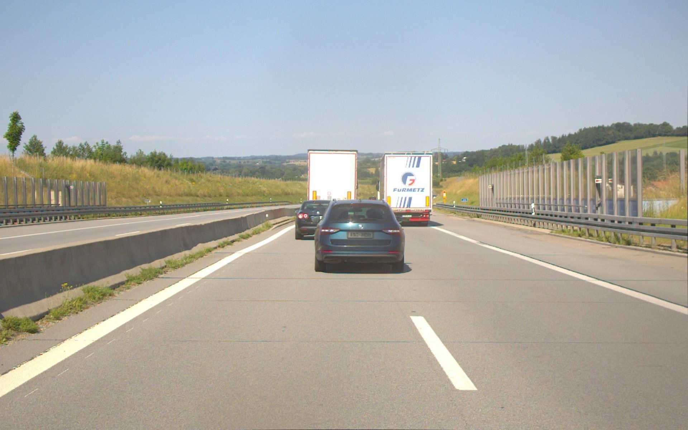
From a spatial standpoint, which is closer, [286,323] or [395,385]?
[395,385]

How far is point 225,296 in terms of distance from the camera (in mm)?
18276

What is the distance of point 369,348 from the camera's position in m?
12.2

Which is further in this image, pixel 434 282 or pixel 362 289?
pixel 434 282

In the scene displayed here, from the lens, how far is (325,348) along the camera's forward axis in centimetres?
1224

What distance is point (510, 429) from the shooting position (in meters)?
8.05

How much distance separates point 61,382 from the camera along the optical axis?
9.95 m

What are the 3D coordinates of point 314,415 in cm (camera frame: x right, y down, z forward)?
(-19, 142, 860)

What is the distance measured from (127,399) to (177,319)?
590cm

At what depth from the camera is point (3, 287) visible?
13522mm

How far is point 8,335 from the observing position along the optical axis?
502 inches

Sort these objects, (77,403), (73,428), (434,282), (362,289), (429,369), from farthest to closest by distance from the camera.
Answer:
(434,282) → (362,289) → (429,369) → (77,403) → (73,428)

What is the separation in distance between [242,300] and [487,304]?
11.5 feet

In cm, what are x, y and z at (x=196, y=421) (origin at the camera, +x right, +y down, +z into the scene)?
(-97, 141, 822)

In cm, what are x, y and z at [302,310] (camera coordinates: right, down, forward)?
(-52, 131, 1619)

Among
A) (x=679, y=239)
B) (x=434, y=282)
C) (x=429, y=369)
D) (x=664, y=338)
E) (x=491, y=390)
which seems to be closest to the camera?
(x=491, y=390)

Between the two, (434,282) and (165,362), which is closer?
(165,362)

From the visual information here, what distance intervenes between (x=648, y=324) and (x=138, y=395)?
24.9ft

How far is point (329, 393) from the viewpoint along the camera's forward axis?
9.49 metres

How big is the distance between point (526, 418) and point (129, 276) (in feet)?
42.3

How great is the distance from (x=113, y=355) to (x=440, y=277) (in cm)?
1198

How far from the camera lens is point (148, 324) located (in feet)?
47.2

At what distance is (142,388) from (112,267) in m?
10.1
